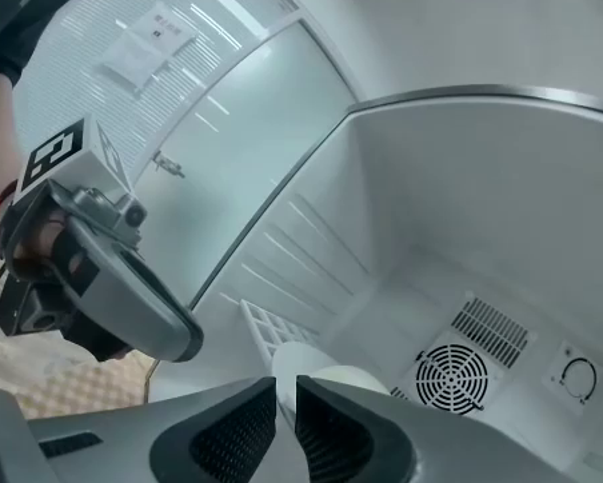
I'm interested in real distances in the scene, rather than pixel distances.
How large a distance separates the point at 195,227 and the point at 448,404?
142.6cm

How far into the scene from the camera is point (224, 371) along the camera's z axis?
227mm

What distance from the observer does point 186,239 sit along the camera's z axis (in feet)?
4.071

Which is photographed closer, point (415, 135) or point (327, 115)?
point (415, 135)

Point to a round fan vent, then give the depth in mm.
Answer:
(450, 376), 163 mm

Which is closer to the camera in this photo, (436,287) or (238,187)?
(436,287)

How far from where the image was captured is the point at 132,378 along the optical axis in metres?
0.197

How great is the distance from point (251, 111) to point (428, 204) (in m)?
1.325

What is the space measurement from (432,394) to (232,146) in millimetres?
1418

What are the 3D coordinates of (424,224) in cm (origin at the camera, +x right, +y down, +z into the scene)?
(16.1, -2.6, 25.0)

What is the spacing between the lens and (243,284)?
206mm

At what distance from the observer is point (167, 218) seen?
113.9 cm

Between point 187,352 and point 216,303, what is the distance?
4.47 inches

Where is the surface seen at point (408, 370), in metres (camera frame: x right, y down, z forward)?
(0.134, 0.149, 0.200)

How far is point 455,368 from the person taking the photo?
0.165 meters

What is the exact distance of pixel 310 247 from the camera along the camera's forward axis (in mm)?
231

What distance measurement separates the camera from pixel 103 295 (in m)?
0.065

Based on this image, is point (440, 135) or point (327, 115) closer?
point (440, 135)
